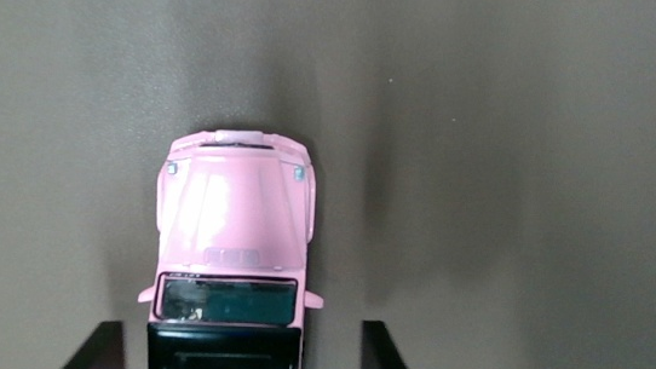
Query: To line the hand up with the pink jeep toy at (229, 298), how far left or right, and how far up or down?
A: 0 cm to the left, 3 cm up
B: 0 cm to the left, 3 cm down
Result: A
